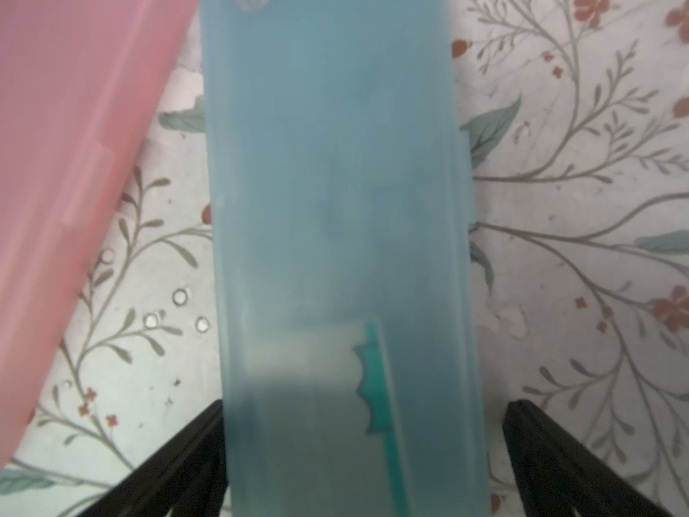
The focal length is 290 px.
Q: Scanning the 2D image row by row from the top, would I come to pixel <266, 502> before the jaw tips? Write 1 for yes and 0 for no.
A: 0.
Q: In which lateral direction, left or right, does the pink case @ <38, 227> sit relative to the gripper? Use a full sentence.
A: Relative to the end effector, the pink case @ <38, 227> falls on the left.
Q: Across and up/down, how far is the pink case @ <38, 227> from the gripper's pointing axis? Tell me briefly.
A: Go 0.101 metres left and 0.056 metres up.
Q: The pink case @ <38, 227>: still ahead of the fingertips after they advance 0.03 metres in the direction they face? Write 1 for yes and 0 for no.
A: 0
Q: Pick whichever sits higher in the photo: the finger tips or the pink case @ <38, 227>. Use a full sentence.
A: The pink case @ <38, 227> is higher in the photo.
